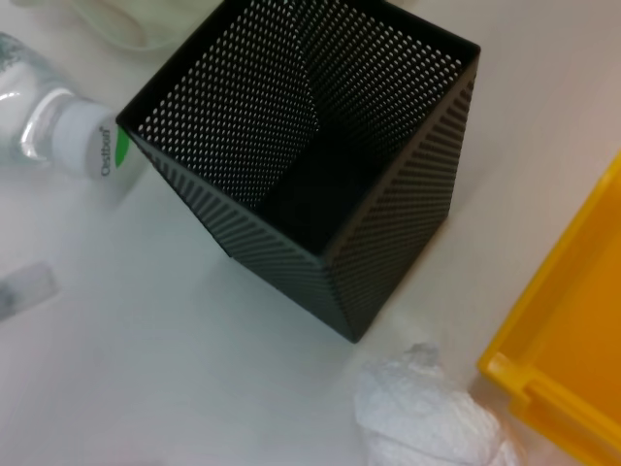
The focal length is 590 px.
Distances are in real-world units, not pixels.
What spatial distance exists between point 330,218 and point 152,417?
111 millimetres

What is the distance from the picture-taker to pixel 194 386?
0.800 feet

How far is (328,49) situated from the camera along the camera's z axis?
0.677 ft

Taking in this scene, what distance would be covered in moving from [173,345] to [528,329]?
14.8 cm

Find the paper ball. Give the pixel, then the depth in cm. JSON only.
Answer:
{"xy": [427, 418], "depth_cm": 19.4}

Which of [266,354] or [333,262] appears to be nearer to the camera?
[333,262]

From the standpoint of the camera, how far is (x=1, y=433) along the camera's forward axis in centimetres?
24.7

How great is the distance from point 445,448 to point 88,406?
0.484 ft

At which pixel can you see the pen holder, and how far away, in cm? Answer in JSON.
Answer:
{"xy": [310, 185], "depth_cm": 26.6}

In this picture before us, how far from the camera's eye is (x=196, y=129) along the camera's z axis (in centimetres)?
19.5

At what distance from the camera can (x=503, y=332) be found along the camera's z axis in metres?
0.165

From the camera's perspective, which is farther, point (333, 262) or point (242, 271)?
point (242, 271)

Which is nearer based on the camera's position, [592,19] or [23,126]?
[23,126]

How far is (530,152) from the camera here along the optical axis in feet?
0.870

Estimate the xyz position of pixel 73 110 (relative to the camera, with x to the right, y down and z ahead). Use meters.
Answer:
(-0.103, -0.053, 0.252)

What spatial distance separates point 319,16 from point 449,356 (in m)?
0.137

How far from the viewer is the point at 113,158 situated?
263 mm

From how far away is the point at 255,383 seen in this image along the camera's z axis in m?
0.241

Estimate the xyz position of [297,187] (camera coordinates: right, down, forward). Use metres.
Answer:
(-0.009, -0.021, 0.267)
